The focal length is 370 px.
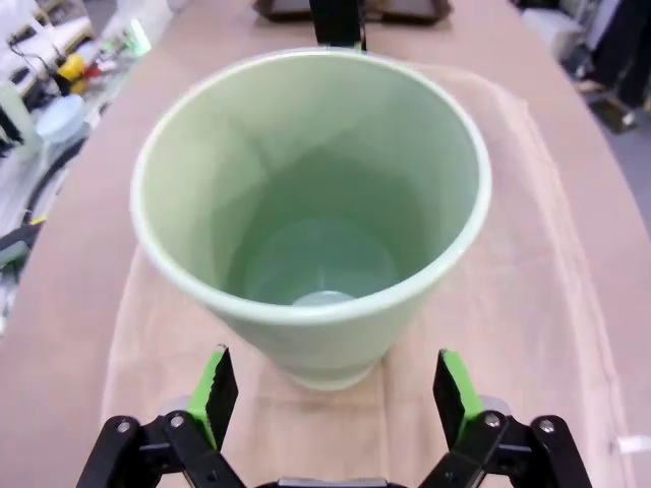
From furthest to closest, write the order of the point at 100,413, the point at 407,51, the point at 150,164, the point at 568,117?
the point at 407,51
the point at 568,117
the point at 100,413
the point at 150,164

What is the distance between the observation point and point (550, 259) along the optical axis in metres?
0.238

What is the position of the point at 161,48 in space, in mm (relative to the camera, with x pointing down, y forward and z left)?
(-300, 442, 247)

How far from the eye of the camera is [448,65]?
0.378 metres

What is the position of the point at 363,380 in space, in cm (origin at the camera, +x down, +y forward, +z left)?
(7.5, 20.8, -2.0)

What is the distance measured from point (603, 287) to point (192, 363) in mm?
305

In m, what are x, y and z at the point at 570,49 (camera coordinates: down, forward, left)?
(-1.393, 1.866, -1.639)

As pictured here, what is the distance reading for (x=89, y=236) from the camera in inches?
10.98

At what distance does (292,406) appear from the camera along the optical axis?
7.95 inches

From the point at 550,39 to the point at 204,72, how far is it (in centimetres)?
234.8

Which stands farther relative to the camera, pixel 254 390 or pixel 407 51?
pixel 407 51

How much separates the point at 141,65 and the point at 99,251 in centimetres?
30.6

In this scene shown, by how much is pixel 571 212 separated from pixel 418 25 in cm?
33.4

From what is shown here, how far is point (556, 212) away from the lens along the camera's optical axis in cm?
27.0

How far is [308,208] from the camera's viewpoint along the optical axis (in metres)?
0.159

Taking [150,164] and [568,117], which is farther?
[568,117]

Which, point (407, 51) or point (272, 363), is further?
point (407, 51)

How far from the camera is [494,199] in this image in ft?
0.875

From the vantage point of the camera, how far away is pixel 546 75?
376mm

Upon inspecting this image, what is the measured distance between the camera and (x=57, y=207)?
299 millimetres

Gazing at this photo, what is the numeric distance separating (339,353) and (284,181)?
0.076 m

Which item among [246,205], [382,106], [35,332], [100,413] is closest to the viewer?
[382,106]
